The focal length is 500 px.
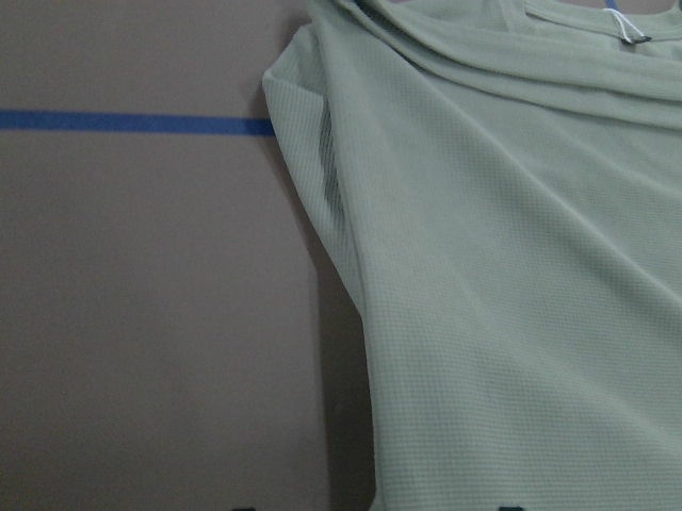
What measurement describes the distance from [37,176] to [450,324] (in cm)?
18.2

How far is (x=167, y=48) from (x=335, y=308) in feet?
0.48

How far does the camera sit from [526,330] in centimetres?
23.6

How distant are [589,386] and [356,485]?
0.405 ft

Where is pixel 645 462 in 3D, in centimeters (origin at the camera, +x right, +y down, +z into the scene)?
(14.0, 9.5, 22.8)

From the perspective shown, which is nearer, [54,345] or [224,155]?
[54,345]

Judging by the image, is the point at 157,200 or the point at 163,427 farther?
the point at 157,200

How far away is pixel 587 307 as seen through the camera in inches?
9.92

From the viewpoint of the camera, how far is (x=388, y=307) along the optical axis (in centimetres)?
21.2

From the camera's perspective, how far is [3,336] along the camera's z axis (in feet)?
0.57

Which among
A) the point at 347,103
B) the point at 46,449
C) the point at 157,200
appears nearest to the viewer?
the point at 46,449

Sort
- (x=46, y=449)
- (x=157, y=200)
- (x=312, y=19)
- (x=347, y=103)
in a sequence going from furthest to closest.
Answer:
1. (x=312, y=19)
2. (x=347, y=103)
3. (x=157, y=200)
4. (x=46, y=449)

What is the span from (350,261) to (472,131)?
0.10m

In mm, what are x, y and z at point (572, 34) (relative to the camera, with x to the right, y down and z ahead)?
(154, -150, 330)

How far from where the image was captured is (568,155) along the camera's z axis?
0.934ft

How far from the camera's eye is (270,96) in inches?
9.41

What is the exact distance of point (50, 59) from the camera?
217 mm

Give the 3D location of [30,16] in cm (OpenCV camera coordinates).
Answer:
(-14.0, -10.9, 22.2)

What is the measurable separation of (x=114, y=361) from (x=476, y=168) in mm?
193

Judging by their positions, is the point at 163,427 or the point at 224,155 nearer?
the point at 163,427

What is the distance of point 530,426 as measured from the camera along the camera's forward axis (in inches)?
8.58

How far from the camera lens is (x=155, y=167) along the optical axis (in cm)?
21.3

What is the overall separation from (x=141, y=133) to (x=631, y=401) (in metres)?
0.26
